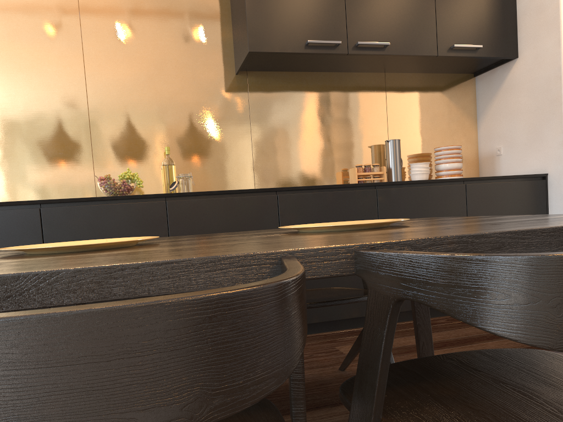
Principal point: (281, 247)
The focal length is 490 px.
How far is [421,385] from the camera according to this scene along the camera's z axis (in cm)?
87

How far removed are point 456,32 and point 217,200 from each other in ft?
6.73

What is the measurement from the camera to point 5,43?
303cm

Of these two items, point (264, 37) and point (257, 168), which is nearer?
point (264, 37)

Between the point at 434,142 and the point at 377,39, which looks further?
the point at 434,142

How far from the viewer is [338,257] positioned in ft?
2.33

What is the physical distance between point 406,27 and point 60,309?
338cm

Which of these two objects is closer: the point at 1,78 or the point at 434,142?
the point at 1,78

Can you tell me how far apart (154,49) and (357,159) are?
163cm

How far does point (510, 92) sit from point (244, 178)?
2.04 m

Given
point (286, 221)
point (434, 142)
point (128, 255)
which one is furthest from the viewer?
point (434, 142)

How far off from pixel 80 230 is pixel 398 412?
85.9 inches

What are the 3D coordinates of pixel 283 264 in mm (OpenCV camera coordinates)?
(3, 21, 593)

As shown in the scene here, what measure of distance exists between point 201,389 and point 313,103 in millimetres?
3394

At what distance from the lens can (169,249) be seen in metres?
0.89

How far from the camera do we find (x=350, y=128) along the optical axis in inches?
144

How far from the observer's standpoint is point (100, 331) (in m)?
0.36

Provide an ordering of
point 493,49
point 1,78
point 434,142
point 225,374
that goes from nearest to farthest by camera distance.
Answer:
1. point 225,374
2. point 1,78
3. point 493,49
4. point 434,142

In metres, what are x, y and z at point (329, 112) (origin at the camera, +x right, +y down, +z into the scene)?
(0.35, -1.00, 3.60)

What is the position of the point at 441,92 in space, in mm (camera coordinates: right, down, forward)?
(1261, -1224, 3840)

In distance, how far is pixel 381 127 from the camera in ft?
12.2

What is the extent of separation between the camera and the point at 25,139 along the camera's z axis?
121 inches

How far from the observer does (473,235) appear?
769mm
